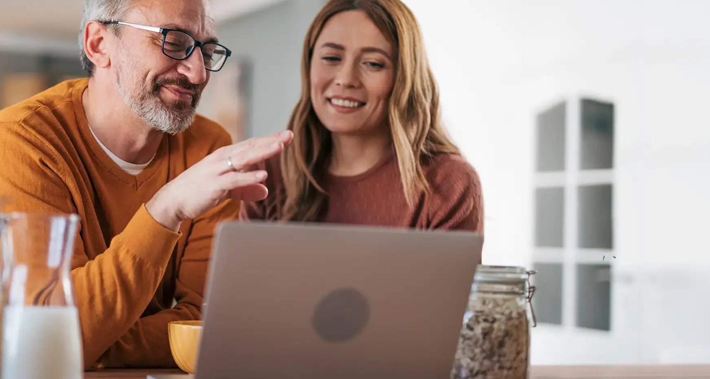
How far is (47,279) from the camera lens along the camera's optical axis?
86 centimetres

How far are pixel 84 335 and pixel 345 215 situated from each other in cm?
91

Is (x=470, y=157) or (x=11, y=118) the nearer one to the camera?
(x=11, y=118)

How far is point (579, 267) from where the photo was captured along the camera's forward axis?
4.49 m

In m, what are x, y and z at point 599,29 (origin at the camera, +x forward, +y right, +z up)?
(4.46, 1.18, 0.77)

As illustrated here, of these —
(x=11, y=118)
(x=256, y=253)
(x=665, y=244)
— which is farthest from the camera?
(x=665, y=244)

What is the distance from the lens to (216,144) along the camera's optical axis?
198 cm

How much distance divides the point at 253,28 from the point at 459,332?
5411mm

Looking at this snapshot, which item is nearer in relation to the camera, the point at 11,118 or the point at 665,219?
the point at 11,118

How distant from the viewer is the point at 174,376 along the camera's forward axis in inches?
43.3

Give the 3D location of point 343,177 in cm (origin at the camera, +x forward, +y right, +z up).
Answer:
(214, -3, 3)

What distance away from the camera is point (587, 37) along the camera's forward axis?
4.52 m

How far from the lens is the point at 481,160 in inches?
196

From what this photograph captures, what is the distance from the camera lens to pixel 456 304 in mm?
936

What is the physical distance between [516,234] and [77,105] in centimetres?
342

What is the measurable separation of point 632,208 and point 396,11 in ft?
7.94

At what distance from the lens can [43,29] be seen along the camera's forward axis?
282 inches

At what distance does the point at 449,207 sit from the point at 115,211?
2.44 feet

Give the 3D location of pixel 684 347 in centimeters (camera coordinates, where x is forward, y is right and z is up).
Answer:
(392, 140, -67)

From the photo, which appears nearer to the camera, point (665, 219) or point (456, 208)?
point (456, 208)

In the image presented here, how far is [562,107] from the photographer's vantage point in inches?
182

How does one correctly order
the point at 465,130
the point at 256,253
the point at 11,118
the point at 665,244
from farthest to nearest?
the point at 465,130 > the point at 665,244 > the point at 11,118 > the point at 256,253

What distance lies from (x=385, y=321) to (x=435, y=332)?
0.21ft
